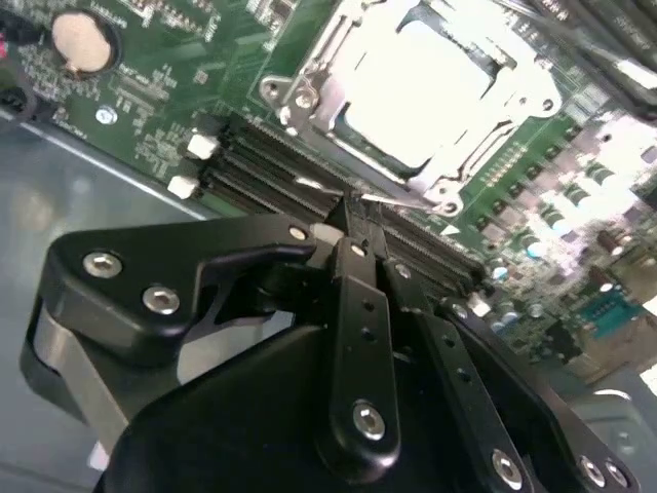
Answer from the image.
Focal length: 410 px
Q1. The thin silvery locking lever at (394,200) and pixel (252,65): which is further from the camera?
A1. the thin silvery locking lever at (394,200)

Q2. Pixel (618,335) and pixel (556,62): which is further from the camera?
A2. pixel (618,335)

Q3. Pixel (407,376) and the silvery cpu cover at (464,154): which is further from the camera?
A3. the silvery cpu cover at (464,154)

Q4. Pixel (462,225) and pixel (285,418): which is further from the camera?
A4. pixel (462,225)

